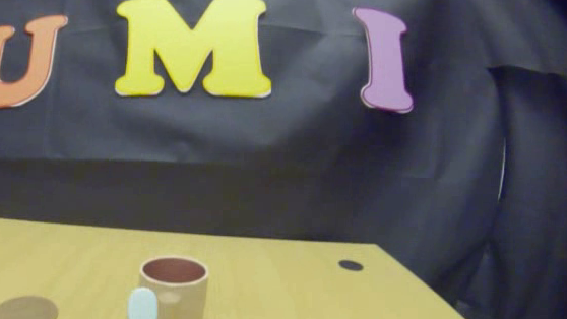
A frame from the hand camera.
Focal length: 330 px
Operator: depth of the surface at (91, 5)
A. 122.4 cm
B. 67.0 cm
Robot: B. 67.0 cm
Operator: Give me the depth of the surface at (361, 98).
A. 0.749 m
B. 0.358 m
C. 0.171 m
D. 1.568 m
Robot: A. 0.749 m
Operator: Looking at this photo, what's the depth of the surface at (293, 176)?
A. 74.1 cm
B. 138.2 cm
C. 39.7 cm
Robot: A. 74.1 cm
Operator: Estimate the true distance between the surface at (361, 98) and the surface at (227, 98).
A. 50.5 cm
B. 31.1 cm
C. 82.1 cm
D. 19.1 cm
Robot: B. 31.1 cm
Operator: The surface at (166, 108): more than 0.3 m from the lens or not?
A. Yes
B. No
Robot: A. Yes
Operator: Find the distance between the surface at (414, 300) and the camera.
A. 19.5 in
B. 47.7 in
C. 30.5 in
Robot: A. 19.5 in
